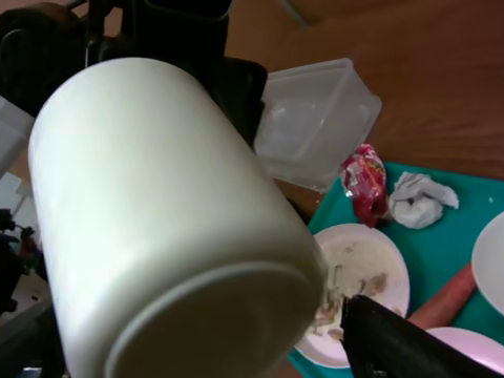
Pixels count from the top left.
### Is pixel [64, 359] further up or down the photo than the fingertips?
down

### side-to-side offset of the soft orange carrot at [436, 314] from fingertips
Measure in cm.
right: 22.3 cm

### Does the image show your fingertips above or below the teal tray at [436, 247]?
below

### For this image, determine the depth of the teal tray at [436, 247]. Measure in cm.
approx. 38.6 cm

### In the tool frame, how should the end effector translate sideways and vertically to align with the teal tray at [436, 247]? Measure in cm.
right: 25.9 cm, down: 15.1 cm

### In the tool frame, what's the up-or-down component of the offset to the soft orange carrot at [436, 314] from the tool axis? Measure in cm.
down: 18.0 cm

